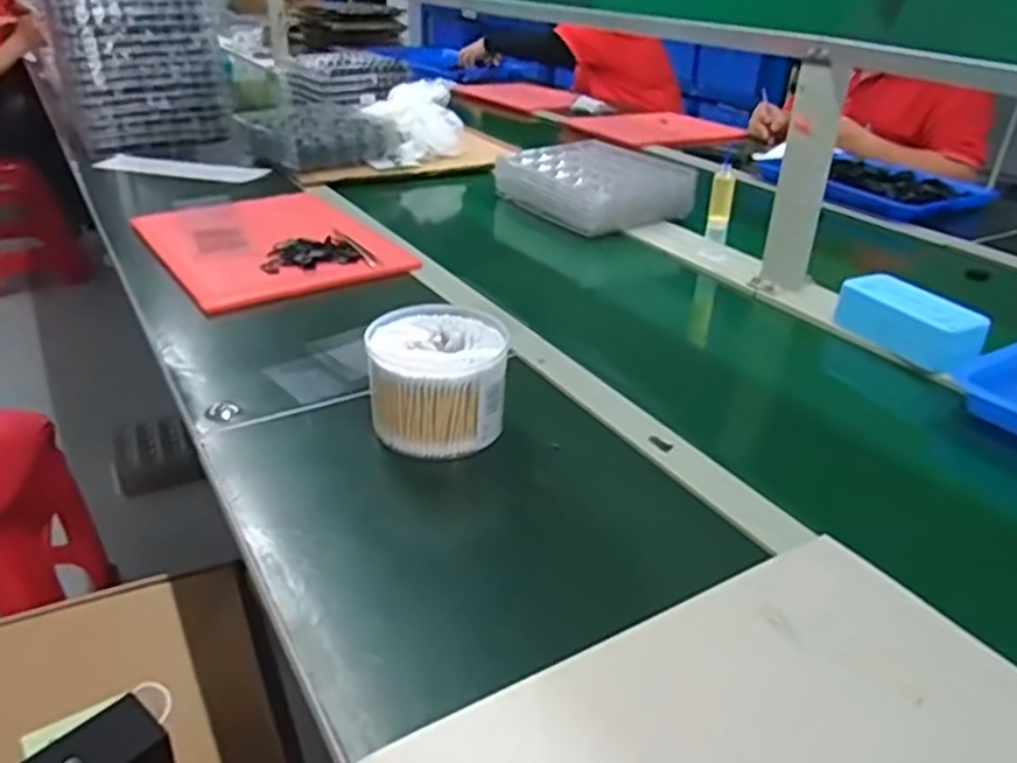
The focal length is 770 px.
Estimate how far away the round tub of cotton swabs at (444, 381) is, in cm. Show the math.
Edges: (435, 303), (435, 459)
Physical span ≈ 12.4 cm
Apparent span = 459 - 303 = 156 px
Depth = focal length × physical span / apparent span = 770 × 12.4 / 156 = 61.2 cm
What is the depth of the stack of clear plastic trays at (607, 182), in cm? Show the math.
Edges: (495, 162), (686, 215)
Physical span ≈ 30.1 cm
Apparent span = √((686 - 495)² + (215 - 162)²) = 198 px
Depth = focal length × physical span / apparent span = 770 × 30.1 / 198 = 117.1 cm
